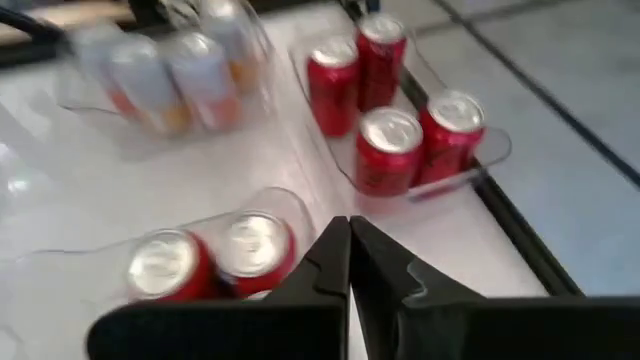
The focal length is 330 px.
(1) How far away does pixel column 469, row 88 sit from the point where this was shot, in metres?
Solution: 1.545 metres or so.
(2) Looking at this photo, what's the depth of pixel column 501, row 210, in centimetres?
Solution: 39.3 centimetres or so.
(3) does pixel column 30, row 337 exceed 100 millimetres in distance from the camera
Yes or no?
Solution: Yes
